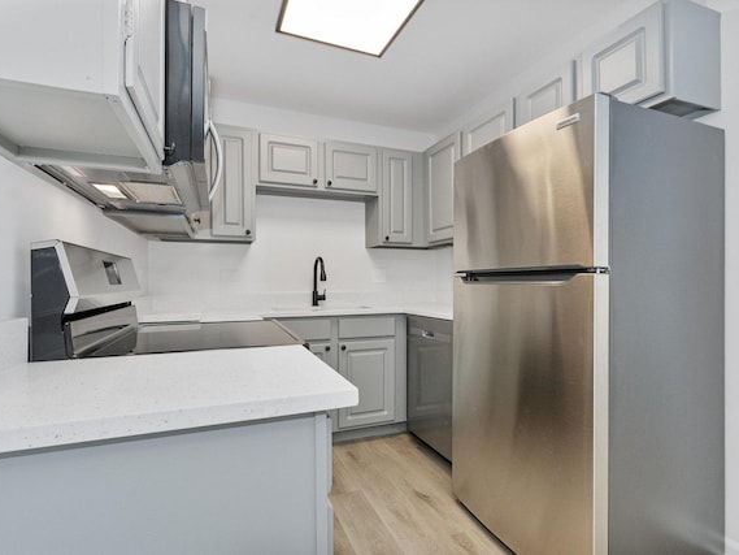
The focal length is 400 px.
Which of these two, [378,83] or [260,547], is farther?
[378,83]

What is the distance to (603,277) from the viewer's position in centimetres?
119

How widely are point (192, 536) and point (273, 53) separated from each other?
7.48 feet

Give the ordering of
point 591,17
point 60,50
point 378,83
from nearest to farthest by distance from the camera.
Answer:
point 60,50, point 591,17, point 378,83

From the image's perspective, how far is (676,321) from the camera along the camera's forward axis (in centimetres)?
132

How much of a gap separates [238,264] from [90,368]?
2034 millimetres

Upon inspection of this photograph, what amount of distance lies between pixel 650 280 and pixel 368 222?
7.14 feet

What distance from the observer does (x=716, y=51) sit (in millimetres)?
1475

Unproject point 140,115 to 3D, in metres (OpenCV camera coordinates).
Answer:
(-0.40, -0.29, 0.71)

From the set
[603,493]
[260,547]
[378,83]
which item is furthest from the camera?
[378,83]

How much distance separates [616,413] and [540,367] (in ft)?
0.83

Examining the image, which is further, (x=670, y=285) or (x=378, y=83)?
(x=378, y=83)

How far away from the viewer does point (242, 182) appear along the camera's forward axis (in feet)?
8.61

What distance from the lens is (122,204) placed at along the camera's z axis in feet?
5.00

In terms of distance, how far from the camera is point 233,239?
2.70 m

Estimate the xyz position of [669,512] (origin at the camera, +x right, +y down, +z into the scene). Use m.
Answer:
(0.99, 0.77, 1.29)

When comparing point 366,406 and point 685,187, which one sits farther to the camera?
point 366,406

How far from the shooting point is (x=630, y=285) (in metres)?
1.23

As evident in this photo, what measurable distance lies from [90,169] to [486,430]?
1.63m

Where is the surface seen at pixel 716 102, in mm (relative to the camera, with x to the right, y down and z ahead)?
(1299, -656, 1471)

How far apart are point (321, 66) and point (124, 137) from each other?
1.80 m

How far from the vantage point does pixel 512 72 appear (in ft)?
7.92

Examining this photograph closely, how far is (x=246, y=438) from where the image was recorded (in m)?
0.71
